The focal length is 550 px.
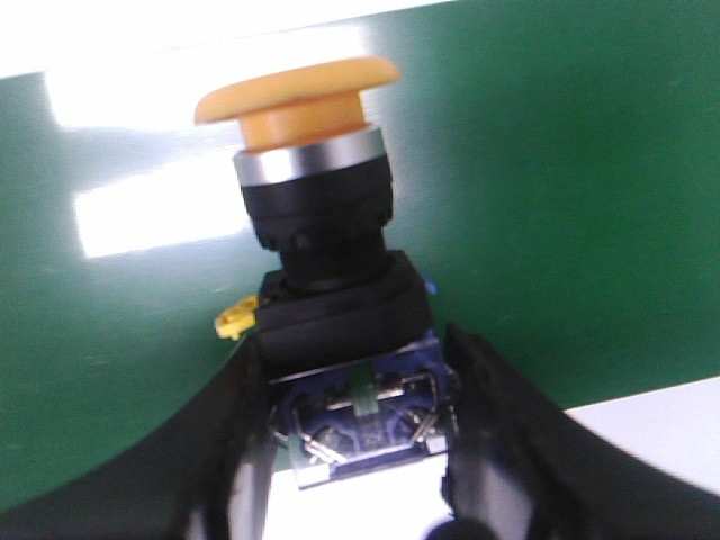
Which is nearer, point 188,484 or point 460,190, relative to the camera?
point 188,484

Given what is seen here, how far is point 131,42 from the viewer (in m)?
0.191

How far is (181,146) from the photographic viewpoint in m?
0.185

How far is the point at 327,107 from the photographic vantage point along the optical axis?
0.101 metres

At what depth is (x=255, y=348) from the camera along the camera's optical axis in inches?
4.43

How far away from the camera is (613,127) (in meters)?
0.193

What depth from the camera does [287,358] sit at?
10.8 cm

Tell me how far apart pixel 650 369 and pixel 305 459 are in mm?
150

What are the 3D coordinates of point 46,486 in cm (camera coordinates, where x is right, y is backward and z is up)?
(-11.2, -19.8, -8.6)

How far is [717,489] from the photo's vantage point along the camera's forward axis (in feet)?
0.731

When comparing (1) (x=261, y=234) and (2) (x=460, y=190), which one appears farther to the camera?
(2) (x=460, y=190)

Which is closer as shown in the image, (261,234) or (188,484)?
(188,484)

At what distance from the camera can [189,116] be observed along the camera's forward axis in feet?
0.604

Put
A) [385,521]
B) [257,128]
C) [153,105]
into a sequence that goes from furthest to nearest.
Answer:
[385,521], [153,105], [257,128]

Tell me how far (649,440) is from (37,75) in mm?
257

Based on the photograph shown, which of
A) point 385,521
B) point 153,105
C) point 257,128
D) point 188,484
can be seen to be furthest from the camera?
point 385,521

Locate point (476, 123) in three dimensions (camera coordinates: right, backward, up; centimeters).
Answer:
(4.0, -19.1, 4.2)

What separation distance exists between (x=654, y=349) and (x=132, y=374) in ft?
0.618

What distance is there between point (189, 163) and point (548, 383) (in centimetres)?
15.0

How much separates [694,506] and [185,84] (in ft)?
0.571

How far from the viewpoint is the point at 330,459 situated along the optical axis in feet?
0.374

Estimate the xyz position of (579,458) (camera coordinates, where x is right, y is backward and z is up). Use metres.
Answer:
(0.029, -0.074, -0.028)

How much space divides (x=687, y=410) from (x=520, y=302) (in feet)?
0.272
